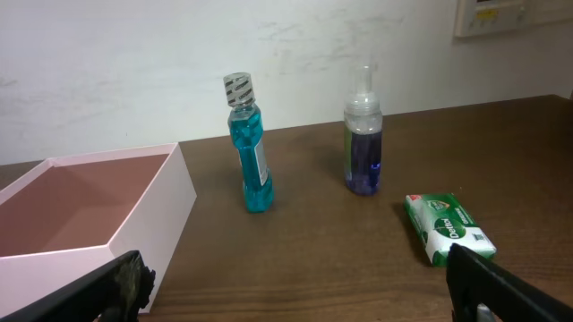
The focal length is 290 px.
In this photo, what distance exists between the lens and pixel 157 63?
55.1 centimetres

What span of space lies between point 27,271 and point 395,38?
60.8 cm

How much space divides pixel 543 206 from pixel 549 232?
0.05 metres

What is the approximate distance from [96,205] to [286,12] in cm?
44.8

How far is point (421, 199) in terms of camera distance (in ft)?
1.07

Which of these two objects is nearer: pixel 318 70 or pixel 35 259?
pixel 35 259

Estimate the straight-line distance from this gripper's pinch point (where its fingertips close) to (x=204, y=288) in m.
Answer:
0.24

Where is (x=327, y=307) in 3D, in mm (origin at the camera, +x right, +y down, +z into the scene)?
(39, 133, 262)

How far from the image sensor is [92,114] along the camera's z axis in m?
0.60

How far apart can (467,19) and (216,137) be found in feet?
1.75

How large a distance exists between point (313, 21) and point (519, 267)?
1.523 ft

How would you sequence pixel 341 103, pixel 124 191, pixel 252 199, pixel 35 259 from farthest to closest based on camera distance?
pixel 341 103 > pixel 124 191 > pixel 252 199 > pixel 35 259

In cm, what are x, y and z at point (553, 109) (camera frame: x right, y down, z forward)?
(51.4, -9.7, 54.8)

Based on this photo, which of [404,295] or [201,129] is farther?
[201,129]

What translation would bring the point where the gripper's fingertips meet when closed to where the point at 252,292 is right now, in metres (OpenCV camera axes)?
(-0.030, 0.095, 0.190)

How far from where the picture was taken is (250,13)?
20.19 inches

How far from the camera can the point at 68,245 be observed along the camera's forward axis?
0.38 metres

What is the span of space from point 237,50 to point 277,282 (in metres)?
0.42

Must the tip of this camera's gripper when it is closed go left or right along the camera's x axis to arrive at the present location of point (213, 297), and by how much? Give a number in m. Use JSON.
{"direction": "left", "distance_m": 0.069}

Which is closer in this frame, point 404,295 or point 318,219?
point 404,295

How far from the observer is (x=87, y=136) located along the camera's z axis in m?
0.63

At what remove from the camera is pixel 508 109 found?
0.57 metres

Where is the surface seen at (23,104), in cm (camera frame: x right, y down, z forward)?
(-53.0, -11.4, 58.6)

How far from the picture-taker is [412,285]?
10.61 inches

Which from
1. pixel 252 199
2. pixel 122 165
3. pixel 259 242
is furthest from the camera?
pixel 122 165

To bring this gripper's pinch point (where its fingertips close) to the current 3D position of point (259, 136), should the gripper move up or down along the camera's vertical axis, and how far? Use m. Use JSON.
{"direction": "up", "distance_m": 0.063}

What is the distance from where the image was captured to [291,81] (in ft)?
1.89
